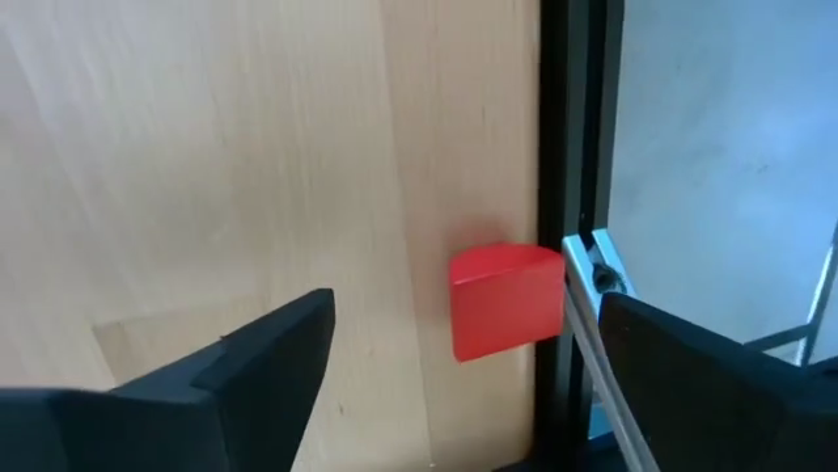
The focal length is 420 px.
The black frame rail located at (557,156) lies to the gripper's right.
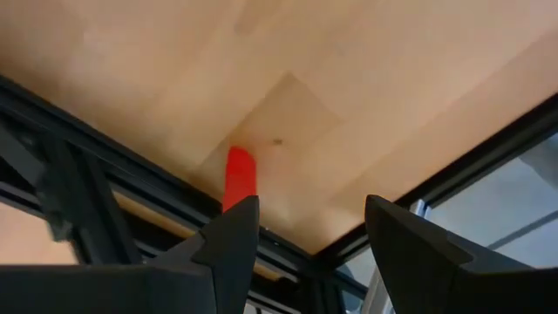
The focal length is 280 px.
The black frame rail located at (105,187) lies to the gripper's left.
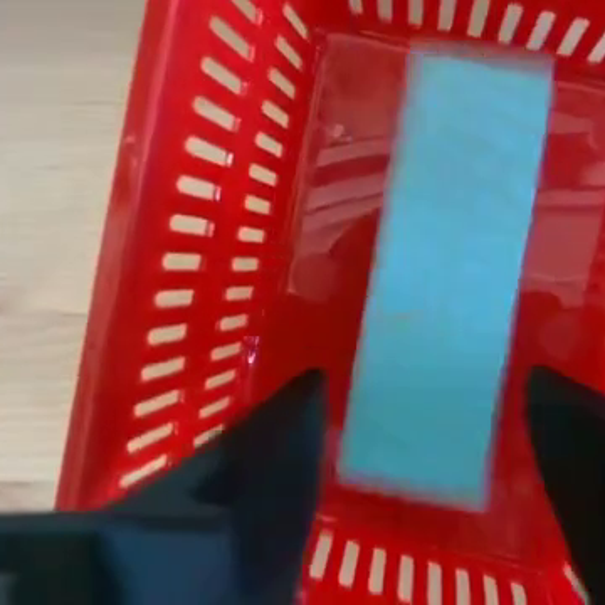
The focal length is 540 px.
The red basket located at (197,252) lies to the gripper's left.
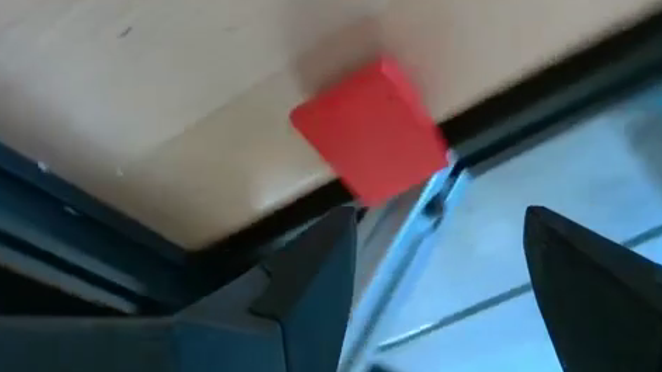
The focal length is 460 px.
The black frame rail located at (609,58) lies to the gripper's right.
